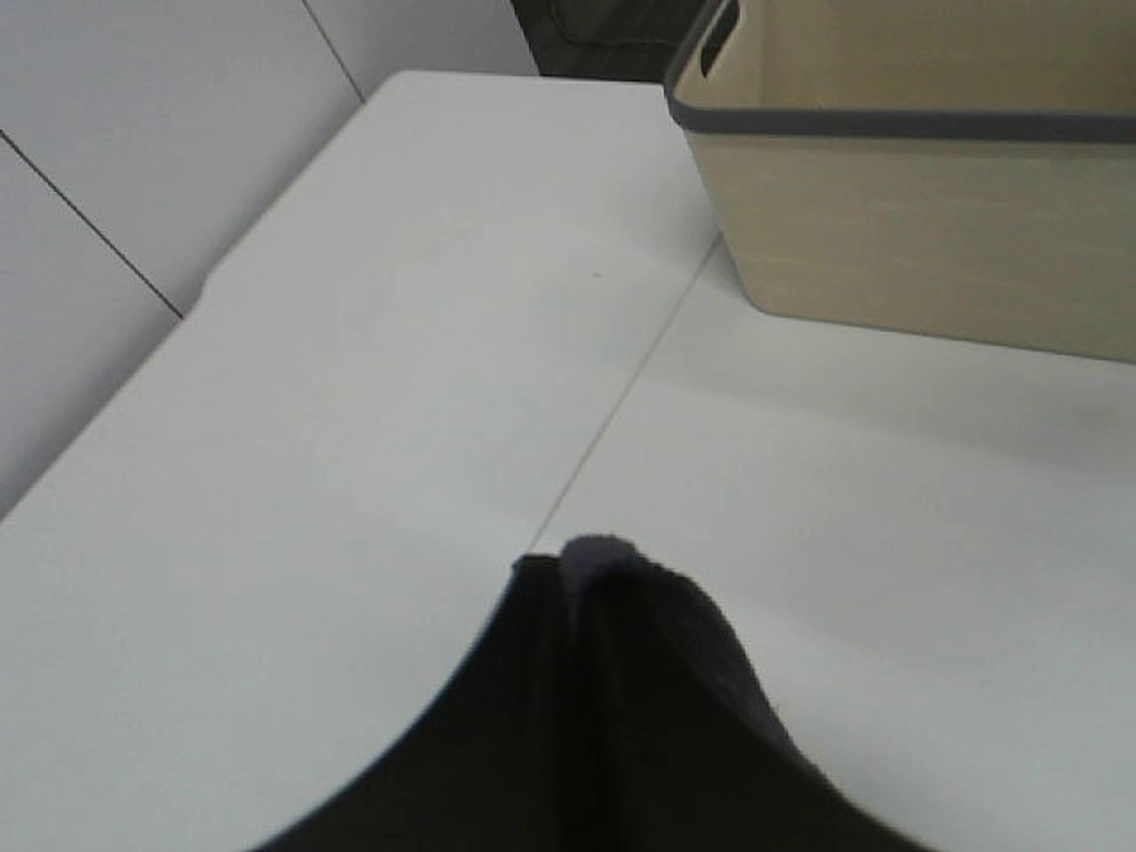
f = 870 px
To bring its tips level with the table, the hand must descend 44.1 cm.
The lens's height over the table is 54.8 cm.
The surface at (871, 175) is 16.5 cm above the table.
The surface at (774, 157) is 17.6 cm above the table.
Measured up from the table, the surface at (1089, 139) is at 20.1 cm.
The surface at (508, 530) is 0.0 cm above the table.
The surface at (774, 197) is 13.8 cm above the table.
